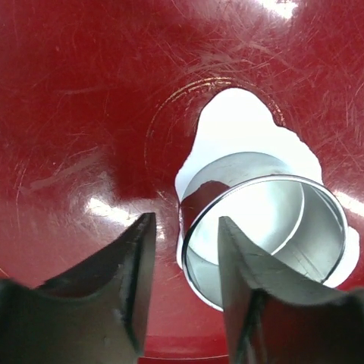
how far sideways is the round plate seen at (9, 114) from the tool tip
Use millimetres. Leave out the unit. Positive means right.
-79

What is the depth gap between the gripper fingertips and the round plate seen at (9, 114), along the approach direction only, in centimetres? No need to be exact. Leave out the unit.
4

